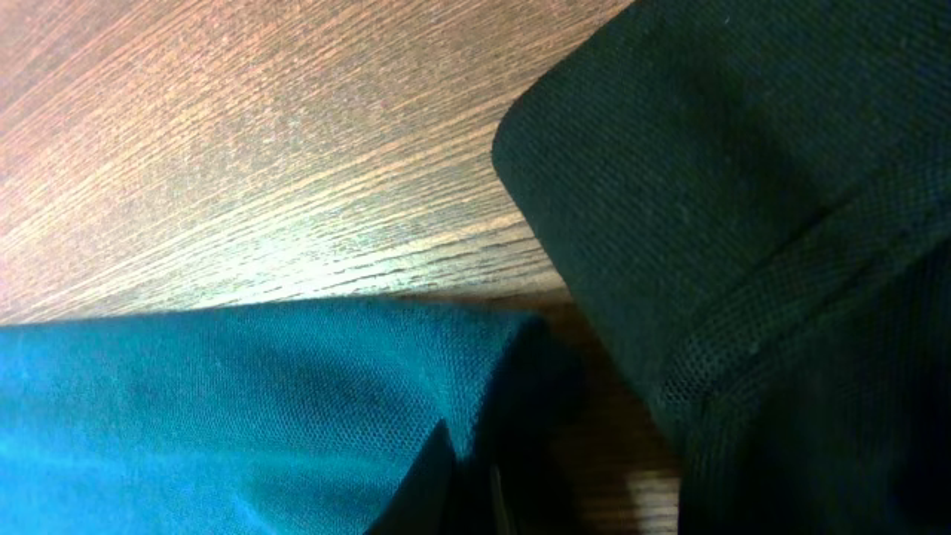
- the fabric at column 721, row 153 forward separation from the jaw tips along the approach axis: 0.3 in.
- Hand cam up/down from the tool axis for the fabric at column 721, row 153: Up.
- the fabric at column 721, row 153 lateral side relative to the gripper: Right.
